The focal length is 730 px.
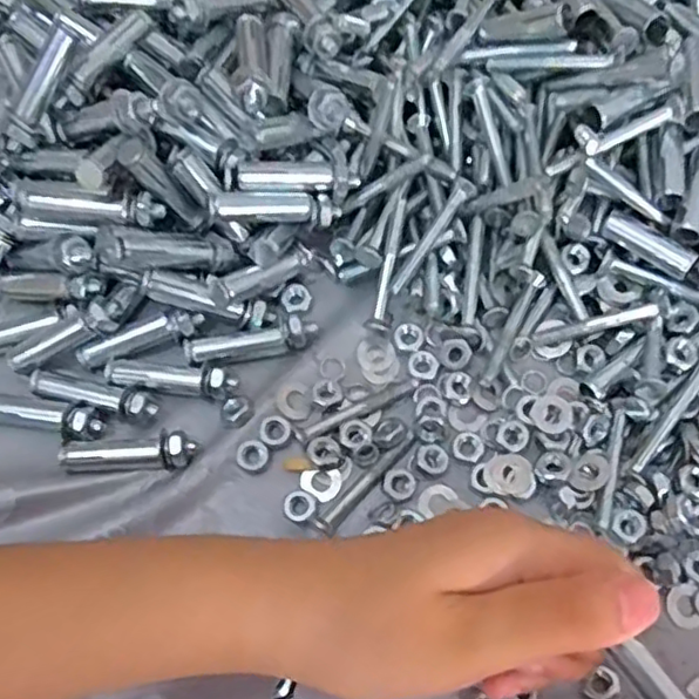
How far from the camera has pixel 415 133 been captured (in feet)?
1.144

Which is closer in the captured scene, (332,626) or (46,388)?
(332,626)

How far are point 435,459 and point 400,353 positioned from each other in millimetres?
51

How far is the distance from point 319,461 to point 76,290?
123 millimetres

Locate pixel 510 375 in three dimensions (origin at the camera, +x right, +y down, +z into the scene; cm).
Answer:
(6.9, 1.2, 31.1)

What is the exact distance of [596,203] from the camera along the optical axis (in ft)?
1.052

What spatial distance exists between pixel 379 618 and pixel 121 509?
145 millimetres

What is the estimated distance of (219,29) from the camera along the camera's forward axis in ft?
1.207

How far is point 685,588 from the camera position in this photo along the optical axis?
266mm

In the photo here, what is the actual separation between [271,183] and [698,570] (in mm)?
231

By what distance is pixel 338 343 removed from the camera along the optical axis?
320 mm

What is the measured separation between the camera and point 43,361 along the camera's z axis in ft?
1.034

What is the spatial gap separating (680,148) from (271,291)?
178 millimetres

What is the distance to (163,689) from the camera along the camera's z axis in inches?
10.22

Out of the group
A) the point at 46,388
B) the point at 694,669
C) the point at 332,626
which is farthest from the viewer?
the point at 46,388

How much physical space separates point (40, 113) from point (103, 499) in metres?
0.164

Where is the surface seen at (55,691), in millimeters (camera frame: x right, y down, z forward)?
(-95, 110, 223)

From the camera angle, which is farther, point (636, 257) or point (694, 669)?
point (636, 257)

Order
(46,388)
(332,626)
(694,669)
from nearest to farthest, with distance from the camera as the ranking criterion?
(332,626), (694,669), (46,388)

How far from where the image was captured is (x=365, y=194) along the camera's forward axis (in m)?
0.336

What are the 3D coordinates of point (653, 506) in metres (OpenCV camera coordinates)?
(0.117, 0.060, 0.271)

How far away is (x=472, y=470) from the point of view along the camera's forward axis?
289 mm
